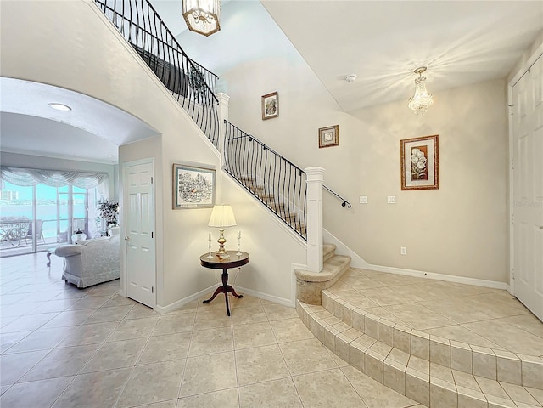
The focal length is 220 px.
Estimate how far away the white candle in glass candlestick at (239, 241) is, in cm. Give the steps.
Edges: (239, 231), (239, 256)
True span ≈ 39.7 cm
Apparent span = 256 - 231 = 25 px
Distance from the camera = focal length · true span / apparent span = 220 · 39.7 / 25 = 349.4 cm
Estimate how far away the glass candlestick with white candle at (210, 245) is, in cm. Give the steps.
Edges: (211, 233), (209, 258)
True span ≈ 36.7 cm
Apparent span = √((211 - 209)² + (258 - 233)²) = 25 px
Distance from the camera = focal length · true span / apparent span = 220 · 36.7 / 25 = 323.0 cm
